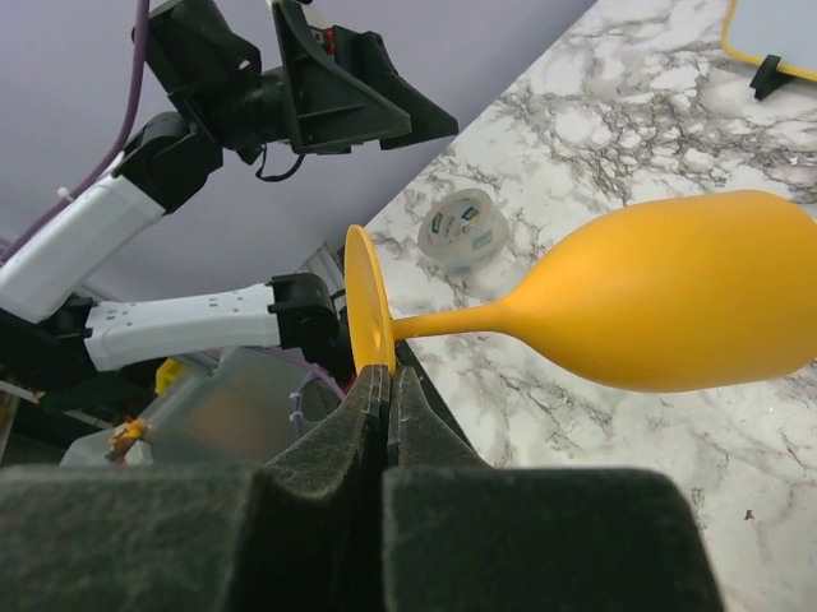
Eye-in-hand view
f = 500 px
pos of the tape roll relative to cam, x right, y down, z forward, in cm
(6.5, -7.7, 59.9)
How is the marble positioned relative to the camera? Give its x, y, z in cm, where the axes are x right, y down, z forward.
(27.1, -24.3, 60.7)
